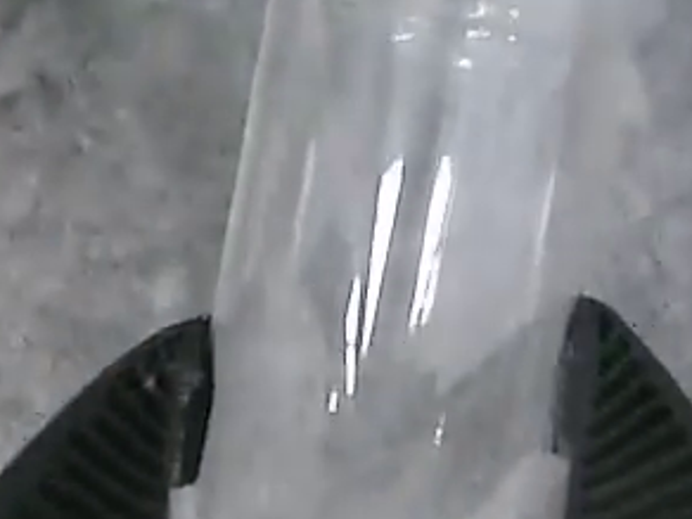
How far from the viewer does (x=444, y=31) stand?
0.448ft

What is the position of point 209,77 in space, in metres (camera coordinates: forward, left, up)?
(0.160, 0.020, 0.027)

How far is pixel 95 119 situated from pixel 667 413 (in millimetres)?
97

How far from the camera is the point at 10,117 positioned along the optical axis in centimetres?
16.6

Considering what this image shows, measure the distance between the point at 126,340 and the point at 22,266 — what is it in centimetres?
2.1

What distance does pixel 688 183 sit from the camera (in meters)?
0.163

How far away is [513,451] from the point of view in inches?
5.69

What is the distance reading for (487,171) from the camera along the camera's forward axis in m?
0.139

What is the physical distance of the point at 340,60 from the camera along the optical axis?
0.140 meters

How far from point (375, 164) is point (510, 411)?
0.038 meters

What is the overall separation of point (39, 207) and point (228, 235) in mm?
30

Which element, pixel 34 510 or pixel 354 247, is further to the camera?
pixel 354 247

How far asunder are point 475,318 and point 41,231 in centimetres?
7.5

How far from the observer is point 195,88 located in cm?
16.1

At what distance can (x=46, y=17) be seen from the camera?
157 mm

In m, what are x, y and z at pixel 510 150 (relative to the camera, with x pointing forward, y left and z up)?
(0.139, -0.022, 0.014)

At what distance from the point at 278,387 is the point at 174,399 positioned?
0.087ft

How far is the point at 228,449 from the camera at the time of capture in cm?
14.5

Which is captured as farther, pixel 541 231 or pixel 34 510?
pixel 541 231

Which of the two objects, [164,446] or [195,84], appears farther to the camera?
[195,84]

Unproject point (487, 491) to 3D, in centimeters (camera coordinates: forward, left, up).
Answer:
(14.6, -1.9, -3.1)
